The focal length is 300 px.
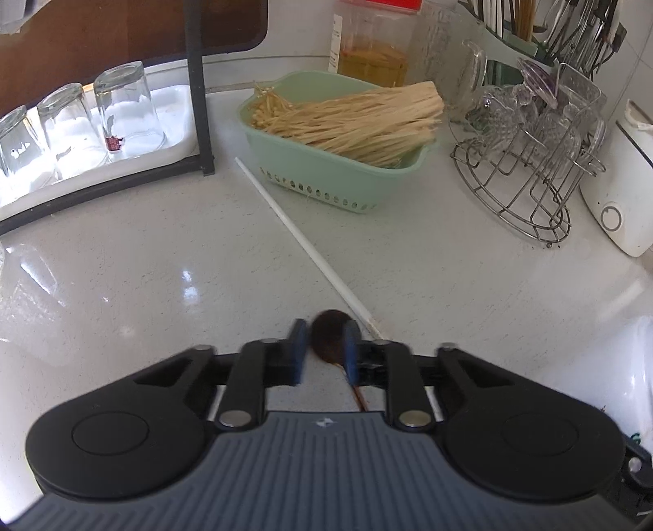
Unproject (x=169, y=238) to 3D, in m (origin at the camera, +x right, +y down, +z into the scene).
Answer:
(-0.115, -0.014, 0.206)

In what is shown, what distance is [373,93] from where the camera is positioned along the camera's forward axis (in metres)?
0.208

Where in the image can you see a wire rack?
[531,184]

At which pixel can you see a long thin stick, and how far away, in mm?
(302, 241), 218 mm

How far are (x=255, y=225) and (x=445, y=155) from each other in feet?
0.757

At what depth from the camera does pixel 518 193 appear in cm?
27.1

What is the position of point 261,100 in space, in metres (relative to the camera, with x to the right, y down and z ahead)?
(-0.051, -0.126, 0.219)

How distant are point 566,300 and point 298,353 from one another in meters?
0.271

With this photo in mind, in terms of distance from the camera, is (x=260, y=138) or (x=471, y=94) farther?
(x=471, y=94)

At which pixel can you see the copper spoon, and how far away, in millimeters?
[332,341], 173 millimeters

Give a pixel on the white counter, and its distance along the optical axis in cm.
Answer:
[123, 286], 17.8 cm

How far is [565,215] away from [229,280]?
1.277 feet

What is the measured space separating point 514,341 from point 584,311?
0.120m

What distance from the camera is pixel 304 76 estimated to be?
0.256 m

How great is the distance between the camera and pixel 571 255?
0.263m

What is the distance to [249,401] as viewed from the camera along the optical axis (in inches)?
2.52

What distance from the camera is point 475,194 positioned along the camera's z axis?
28.1 centimetres

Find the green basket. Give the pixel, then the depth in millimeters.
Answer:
(327, 176), 199 millimeters

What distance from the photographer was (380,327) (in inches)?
7.43

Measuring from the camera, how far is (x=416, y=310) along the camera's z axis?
201 mm

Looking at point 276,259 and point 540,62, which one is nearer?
point 276,259

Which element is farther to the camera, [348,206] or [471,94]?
[471,94]
